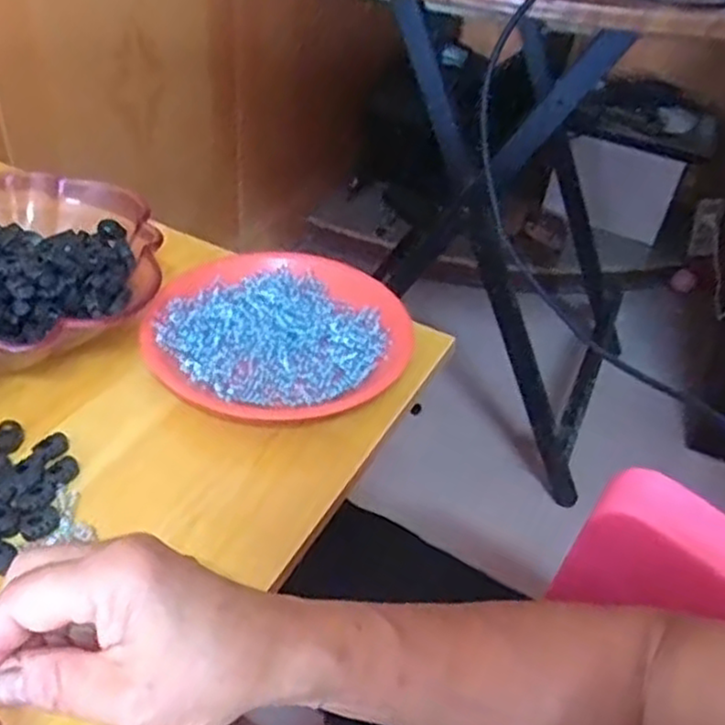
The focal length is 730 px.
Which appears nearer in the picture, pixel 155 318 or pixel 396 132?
pixel 155 318

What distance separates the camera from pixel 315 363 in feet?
1.763

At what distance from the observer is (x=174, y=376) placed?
0.502m

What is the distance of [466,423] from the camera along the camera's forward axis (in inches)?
47.87

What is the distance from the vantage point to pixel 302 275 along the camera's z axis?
0.600 metres

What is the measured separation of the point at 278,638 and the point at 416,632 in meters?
0.068

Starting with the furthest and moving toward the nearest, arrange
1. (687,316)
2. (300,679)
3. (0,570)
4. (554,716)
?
(687,316) > (0,570) > (554,716) > (300,679)

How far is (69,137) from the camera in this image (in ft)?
2.927

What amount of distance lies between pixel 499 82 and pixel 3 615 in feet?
3.975

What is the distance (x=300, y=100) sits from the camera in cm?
143.3

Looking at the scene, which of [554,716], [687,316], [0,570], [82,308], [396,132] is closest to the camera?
[554,716]

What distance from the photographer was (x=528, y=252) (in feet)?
4.905

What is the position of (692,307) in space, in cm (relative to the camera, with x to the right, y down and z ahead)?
(69.1, -11.6, 153.5)

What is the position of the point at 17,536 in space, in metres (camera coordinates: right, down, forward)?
(-0.195, 0.098, 0.414)

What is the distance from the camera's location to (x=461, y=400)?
123.1 centimetres

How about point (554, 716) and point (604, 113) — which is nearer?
point (554, 716)

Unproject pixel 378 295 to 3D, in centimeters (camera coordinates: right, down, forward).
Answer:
(1.3, -5.4, 58.8)

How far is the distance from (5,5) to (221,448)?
608mm

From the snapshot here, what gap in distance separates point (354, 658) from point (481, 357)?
109.6 cm

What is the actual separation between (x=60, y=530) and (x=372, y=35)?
1.036 m

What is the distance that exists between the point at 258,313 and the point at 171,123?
29.57 inches

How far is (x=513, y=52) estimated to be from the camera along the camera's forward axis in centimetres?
119.8

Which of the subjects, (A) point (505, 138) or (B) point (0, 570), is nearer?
(B) point (0, 570)
